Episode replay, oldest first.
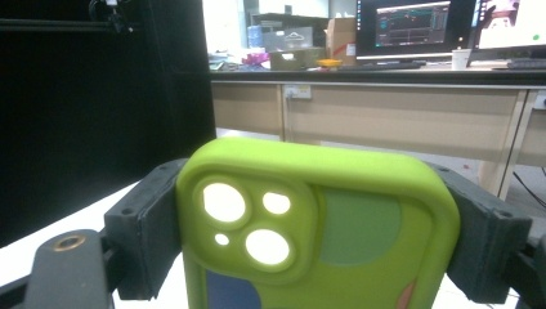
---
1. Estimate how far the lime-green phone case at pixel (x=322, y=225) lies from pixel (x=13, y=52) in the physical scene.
In the real scene, pixel (x=13, y=52) and the lime-green phone case at pixel (x=322, y=225) are separated by 131.2 cm, point to point.
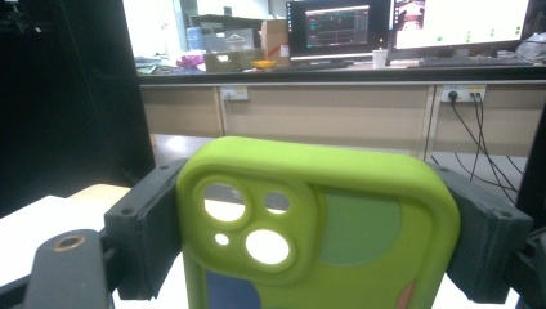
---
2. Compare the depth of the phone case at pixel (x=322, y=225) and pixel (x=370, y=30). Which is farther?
Given the phone case at pixel (x=322, y=225) and pixel (x=370, y=30), the farther one from the lens is pixel (x=370, y=30).
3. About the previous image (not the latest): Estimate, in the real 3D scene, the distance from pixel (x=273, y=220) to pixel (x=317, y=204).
As the crow flies, pixel (x=273, y=220) to pixel (x=317, y=204) is 1.3 cm.
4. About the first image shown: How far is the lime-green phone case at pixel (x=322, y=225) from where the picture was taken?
The distance between the lens and the lime-green phone case at pixel (x=322, y=225) is 7.8 cm.
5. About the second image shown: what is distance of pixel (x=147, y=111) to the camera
The camera sees pixel (x=147, y=111) at a depth of 196.9 cm.
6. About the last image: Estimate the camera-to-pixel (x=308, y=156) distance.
The z-distance from the camera to pixel (x=308, y=156) is 7.6 cm.
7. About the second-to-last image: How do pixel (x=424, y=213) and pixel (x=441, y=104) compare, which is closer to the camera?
Out of pixel (x=424, y=213) and pixel (x=441, y=104), closest to the camera is pixel (x=424, y=213).
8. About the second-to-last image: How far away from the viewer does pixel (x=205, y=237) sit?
The camera sees pixel (x=205, y=237) at a depth of 8.3 cm.
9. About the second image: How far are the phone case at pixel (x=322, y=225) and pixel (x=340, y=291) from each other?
Taking depth into account, the phone case at pixel (x=322, y=225) and pixel (x=340, y=291) are 2.2 cm apart.
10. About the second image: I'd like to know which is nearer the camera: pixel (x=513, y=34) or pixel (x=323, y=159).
Measured from the camera, the closer of pixel (x=513, y=34) and pixel (x=323, y=159) is pixel (x=323, y=159).
